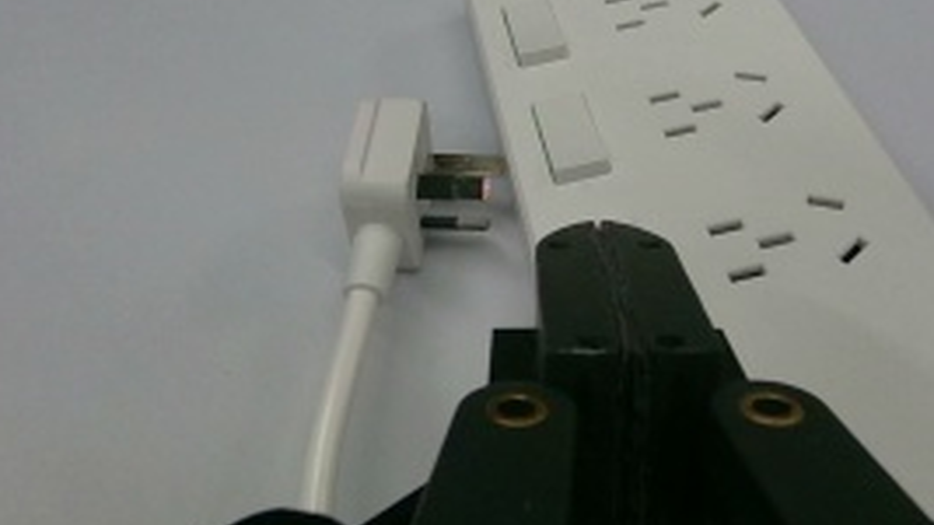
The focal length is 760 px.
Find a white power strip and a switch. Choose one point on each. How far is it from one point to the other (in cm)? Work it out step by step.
White power strip: at (680, 124), depth ≈ 18.9 cm
Switch: at (578, 159), depth ≈ 18.2 cm
Offset across the image ≈ 2.7 cm
Depth offset = 18.9 - 18.2 = 0.7 cm
Total distance = √(offset across the image² + depth offset²) = √(2.7² + 0.7²) = 2.8 cm
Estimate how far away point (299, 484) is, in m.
0.169
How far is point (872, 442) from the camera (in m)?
0.136
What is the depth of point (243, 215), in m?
0.222
